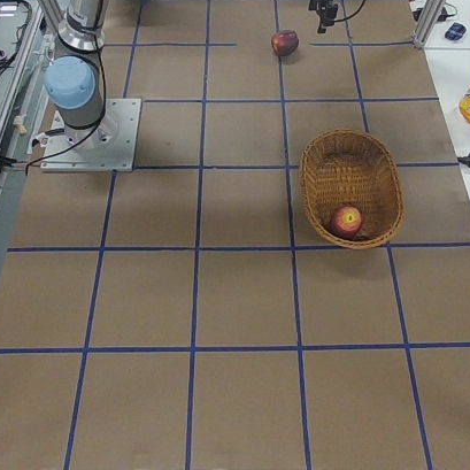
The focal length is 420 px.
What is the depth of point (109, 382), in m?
0.914
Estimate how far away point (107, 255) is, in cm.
105.7
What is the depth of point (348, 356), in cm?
93.3
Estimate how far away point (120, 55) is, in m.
1.394
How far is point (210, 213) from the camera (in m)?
1.111
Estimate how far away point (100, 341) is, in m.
0.956
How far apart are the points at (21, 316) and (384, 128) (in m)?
1.075
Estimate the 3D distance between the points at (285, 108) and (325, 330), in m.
0.651
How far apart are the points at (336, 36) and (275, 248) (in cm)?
80.4
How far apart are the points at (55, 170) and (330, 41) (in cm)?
95.8
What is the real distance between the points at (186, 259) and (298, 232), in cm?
29.0
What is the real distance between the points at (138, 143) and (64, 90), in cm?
26.0
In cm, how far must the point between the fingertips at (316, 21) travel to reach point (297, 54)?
21.9
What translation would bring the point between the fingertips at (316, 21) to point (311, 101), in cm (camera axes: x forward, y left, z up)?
12.2, -0.8, -19.8
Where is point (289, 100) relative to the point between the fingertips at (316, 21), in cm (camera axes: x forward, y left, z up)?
12.5, 6.2, -19.4
